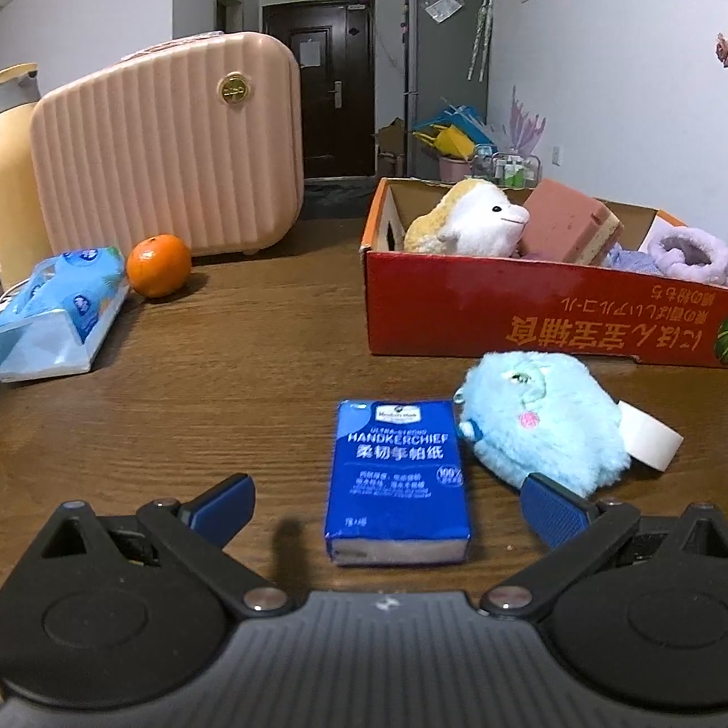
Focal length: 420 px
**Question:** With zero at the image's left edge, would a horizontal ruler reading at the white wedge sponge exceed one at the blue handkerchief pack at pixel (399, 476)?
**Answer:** yes

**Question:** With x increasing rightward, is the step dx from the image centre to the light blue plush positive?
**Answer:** yes

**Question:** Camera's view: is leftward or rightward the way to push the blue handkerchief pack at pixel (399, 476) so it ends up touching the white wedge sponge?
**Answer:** rightward

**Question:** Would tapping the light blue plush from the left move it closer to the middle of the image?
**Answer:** no

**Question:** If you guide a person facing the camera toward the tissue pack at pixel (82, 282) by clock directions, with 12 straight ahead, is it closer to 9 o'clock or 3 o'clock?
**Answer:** 3 o'clock

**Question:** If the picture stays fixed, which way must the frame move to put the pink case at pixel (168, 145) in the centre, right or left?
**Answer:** left

